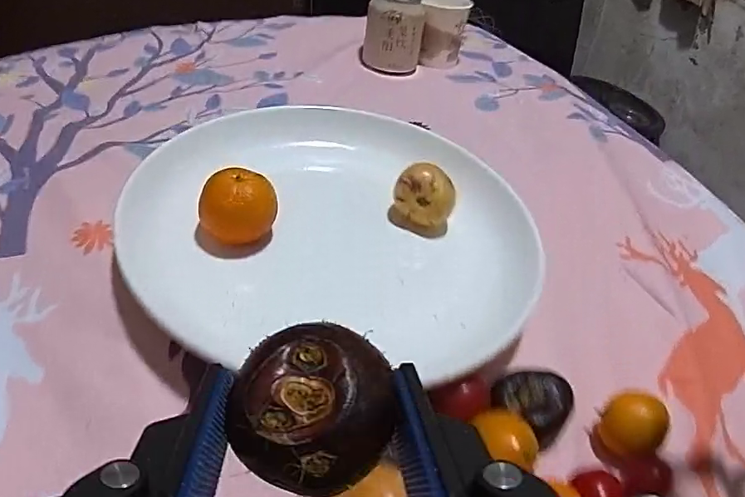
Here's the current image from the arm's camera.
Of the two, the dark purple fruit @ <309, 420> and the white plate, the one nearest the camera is the dark purple fruit.
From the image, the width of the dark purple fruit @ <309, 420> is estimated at 37 millimetres.
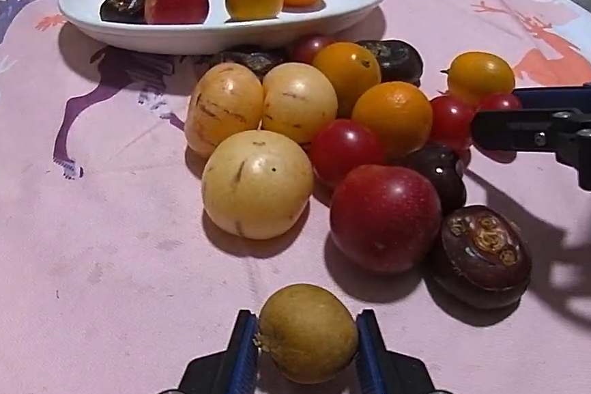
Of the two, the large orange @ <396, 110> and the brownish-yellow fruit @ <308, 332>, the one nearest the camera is the brownish-yellow fruit.
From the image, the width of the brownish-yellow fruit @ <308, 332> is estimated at 27 millimetres.
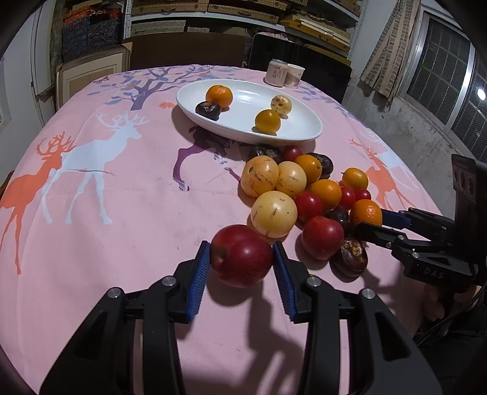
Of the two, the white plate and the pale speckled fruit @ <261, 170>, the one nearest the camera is the pale speckled fruit.
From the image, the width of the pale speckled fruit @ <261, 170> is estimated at 35 millimetres.
